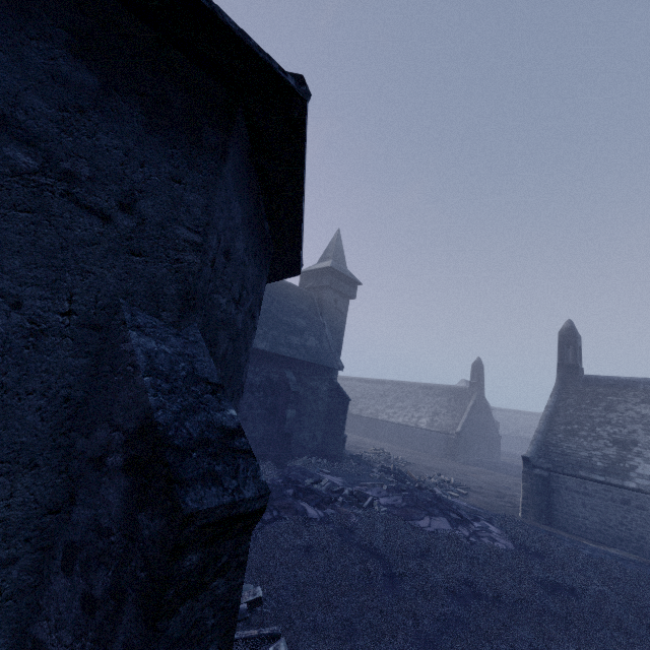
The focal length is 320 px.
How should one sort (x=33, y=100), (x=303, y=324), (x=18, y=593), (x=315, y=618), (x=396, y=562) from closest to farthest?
(x=18, y=593), (x=33, y=100), (x=315, y=618), (x=396, y=562), (x=303, y=324)

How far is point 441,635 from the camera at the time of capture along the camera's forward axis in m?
7.29

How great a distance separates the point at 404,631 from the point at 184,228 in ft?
27.9

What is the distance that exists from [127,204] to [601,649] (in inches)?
464

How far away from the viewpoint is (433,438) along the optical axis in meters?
39.5

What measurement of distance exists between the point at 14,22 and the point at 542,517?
23.9 meters

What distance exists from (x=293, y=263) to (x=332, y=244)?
24.9 m

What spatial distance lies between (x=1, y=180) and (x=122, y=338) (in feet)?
3.80

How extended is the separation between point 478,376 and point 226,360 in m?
44.9

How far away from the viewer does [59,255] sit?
2.14 meters

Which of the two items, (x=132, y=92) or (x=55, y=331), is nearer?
(x=55, y=331)

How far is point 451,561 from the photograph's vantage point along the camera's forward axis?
34.1 feet

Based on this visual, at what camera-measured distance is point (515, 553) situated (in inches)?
466

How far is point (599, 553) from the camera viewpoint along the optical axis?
14.4m

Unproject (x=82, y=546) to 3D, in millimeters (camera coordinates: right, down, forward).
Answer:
(-1425, 1306, 1912)

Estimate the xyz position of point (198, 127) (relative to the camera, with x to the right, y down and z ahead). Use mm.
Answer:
(-1104, -1725, 2838)

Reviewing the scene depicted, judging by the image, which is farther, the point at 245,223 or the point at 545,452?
the point at 545,452

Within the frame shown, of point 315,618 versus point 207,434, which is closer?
point 207,434

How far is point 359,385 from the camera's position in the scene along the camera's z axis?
56438 millimetres

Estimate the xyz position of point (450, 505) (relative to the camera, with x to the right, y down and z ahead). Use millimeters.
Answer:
(6154, 8845, 15945)

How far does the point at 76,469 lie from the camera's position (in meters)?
2.08

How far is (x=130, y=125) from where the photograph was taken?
2.47 meters

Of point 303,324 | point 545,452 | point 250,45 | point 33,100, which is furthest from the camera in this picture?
point 303,324
